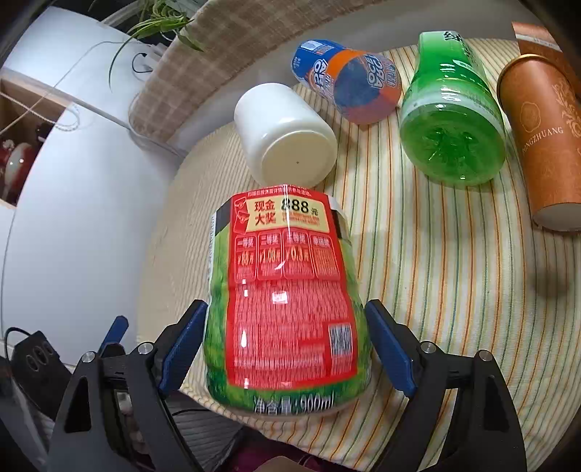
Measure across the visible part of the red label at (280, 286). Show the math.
True span ≈ 4.7 cm
Opposite edges: (229, 286), (346, 288)
Span in pixels = √((346 − 229)² + (288 − 286)²) = 117 px
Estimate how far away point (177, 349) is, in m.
0.072
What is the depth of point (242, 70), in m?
0.271
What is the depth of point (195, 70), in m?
0.266
